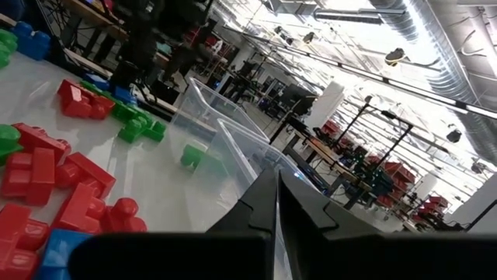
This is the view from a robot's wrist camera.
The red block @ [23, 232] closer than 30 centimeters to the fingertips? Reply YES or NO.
YES.
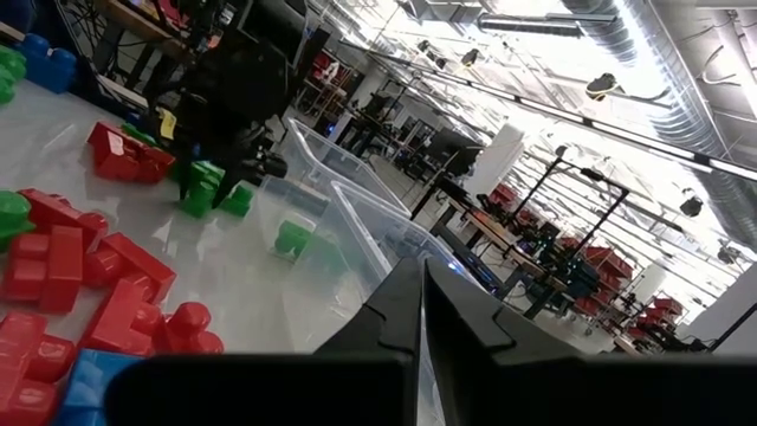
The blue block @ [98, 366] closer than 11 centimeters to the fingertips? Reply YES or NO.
NO.
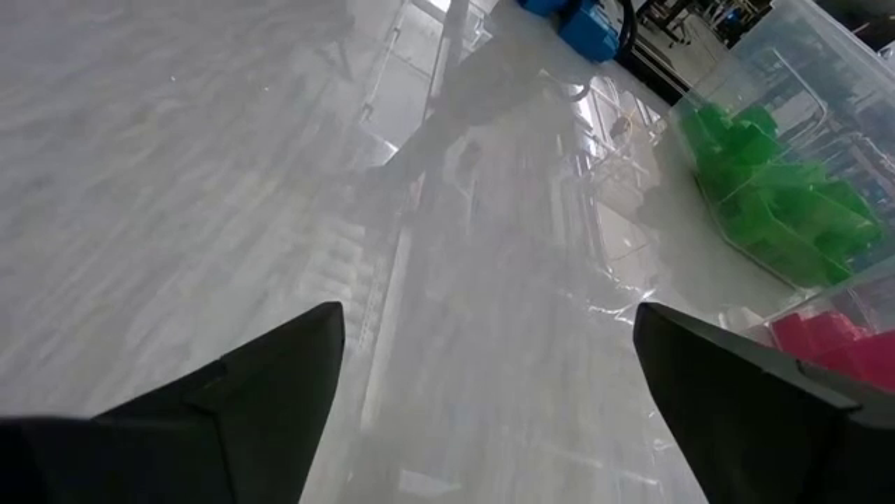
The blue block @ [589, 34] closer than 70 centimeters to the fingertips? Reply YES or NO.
YES.
